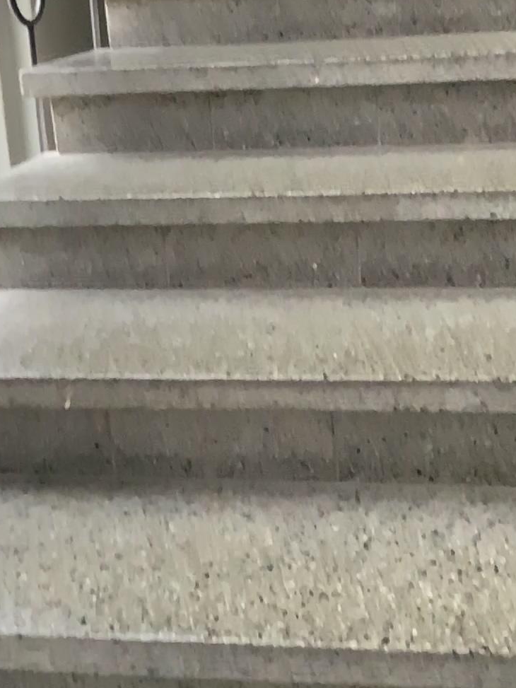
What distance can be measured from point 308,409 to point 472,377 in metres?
0.21

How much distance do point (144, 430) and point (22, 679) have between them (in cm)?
35

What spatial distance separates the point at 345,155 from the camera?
5.84ft

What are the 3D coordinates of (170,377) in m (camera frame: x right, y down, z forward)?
(-0.11, 0.04, 1.48)

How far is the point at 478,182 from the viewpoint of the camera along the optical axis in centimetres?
165

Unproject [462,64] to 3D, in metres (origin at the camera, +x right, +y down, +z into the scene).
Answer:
(0.34, -0.46, 1.83)

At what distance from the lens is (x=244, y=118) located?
200cm

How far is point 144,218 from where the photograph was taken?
1.73 meters

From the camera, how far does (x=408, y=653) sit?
46.1 inches

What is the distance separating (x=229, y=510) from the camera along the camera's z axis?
58.2 inches

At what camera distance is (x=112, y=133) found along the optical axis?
81.2 inches

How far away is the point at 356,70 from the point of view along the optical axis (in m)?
1.87

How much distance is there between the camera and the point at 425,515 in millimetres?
1417

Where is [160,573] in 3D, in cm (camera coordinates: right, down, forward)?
(-11, 26, 135)
